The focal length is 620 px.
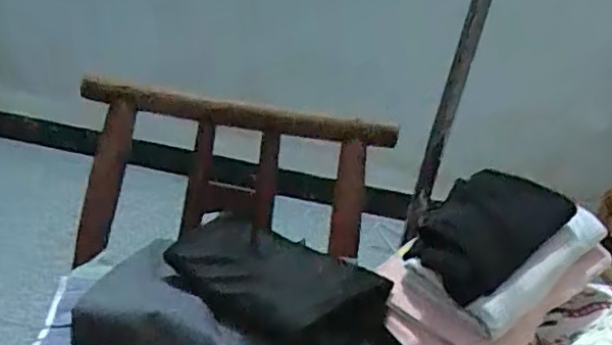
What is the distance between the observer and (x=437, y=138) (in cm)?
70.5

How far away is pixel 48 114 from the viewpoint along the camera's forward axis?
1602mm

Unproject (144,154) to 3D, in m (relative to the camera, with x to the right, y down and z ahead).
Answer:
(-0.414, -0.046, 1.584)

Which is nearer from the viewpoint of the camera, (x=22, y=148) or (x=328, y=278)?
(x=328, y=278)

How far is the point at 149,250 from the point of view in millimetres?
684

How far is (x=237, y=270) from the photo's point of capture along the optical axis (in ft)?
2.112

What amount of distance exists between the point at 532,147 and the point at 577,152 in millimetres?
155

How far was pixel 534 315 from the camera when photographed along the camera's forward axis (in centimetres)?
61.7

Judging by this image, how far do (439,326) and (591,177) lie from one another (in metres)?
1.428

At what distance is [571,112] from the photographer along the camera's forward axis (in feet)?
5.692

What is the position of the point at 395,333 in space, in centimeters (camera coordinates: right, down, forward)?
(9.1, 16.5, 63.4)

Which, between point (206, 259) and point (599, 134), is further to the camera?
point (599, 134)

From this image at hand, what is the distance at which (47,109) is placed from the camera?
159.0 centimetres

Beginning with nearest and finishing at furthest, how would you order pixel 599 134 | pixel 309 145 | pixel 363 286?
pixel 363 286
pixel 309 145
pixel 599 134

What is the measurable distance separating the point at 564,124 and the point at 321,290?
138.9cm

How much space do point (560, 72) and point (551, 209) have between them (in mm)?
1095

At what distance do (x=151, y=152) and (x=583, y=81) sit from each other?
1.169m

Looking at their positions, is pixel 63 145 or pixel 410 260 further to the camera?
pixel 63 145

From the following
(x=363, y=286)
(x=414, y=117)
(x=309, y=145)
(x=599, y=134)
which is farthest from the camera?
(x=599, y=134)

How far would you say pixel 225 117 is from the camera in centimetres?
73.7

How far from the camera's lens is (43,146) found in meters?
1.678

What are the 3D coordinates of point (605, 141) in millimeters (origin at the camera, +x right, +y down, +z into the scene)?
(869, -90, 1797)

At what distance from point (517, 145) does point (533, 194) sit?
1145 millimetres
